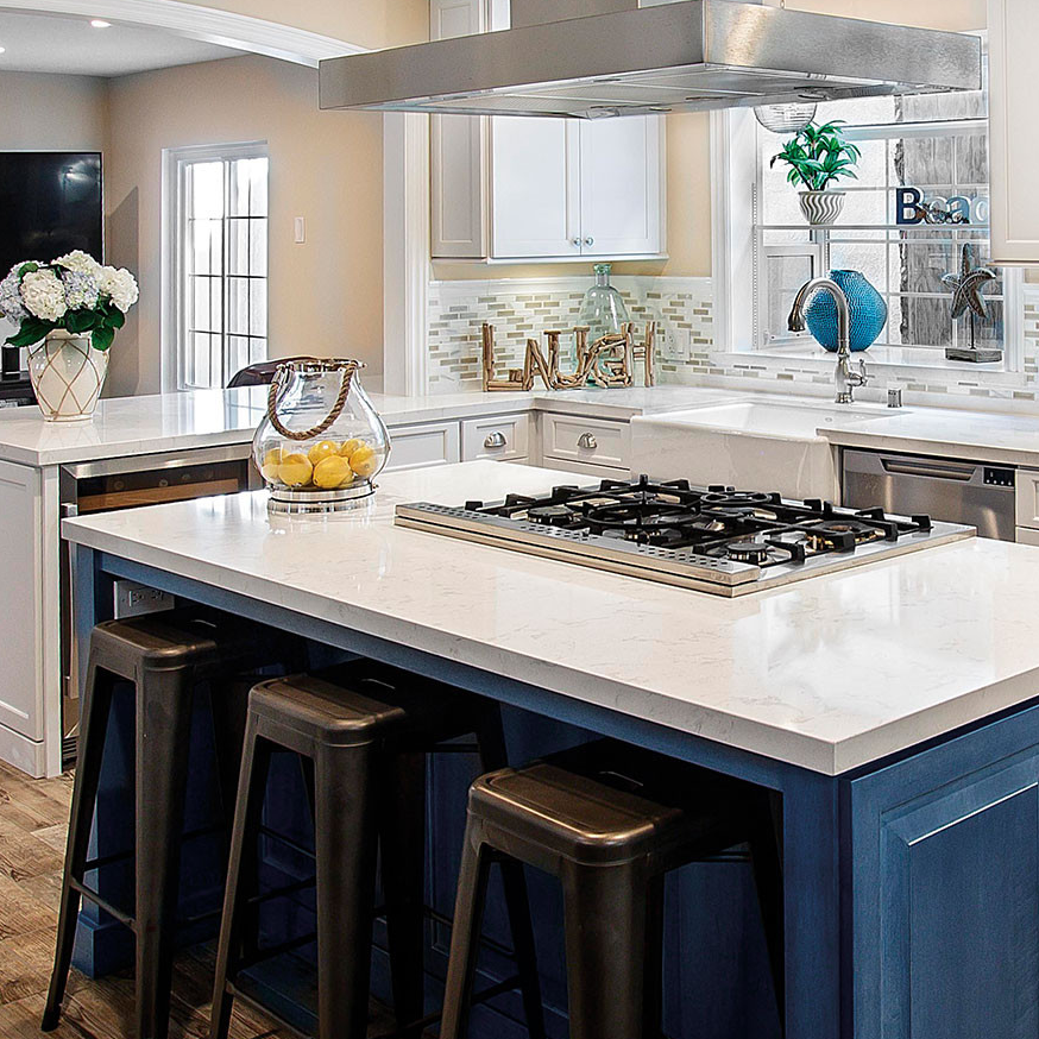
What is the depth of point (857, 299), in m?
5.449
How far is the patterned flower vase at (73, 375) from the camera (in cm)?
500.0
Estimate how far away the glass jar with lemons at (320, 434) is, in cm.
347.3
